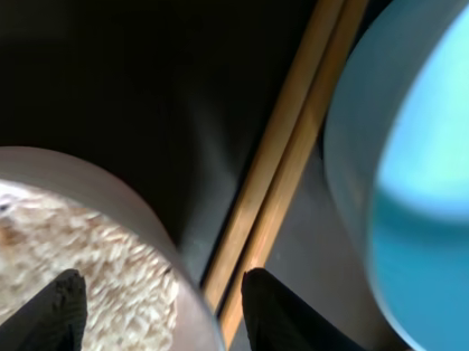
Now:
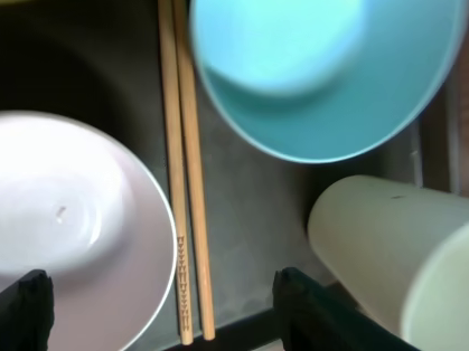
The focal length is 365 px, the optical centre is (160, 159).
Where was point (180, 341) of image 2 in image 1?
out of view
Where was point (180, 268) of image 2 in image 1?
out of view
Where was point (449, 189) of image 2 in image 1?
out of view
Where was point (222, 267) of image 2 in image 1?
out of view
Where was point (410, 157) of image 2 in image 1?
out of view
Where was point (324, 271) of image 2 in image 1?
out of view
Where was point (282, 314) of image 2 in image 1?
on the gripper
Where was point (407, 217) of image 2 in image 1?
out of view
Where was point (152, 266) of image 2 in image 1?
out of view
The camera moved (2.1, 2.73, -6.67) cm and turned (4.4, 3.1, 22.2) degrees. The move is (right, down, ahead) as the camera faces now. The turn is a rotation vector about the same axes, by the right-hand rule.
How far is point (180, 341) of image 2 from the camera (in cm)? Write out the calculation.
In image 1: out of view, so can't triangulate
Depth ≈ 22.5 cm
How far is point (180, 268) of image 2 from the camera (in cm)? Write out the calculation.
In image 1: out of view, so can't triangulate
Depth ≈ 20.9 cm
